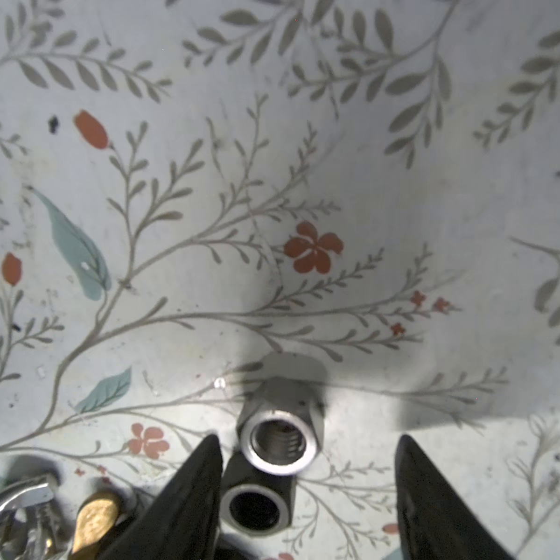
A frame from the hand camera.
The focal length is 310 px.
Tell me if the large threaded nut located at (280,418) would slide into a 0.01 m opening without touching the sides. No.
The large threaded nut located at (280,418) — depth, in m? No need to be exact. Measured from the camera, the large threaded nut located at (280,418) is 0.09 m away.
